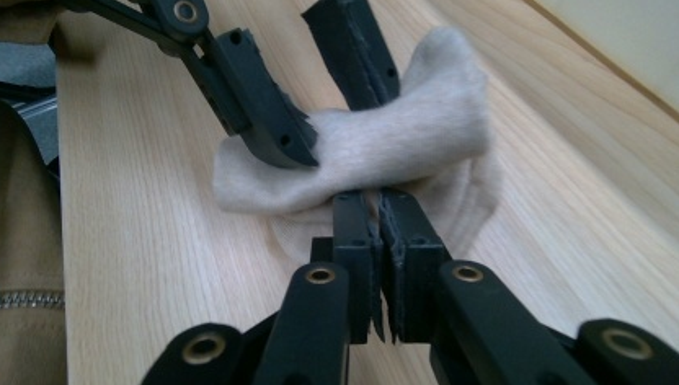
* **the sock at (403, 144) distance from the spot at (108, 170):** 14 centimeters.
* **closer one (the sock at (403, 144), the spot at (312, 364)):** The spot at (312, 364).
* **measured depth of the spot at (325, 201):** 9 centimeters.
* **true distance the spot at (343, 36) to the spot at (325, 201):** 5 centimeters.
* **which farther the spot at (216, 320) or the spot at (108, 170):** The spot at (108, 170).
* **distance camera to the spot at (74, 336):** 12 centimeters.
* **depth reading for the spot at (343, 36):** 11 centimeters.
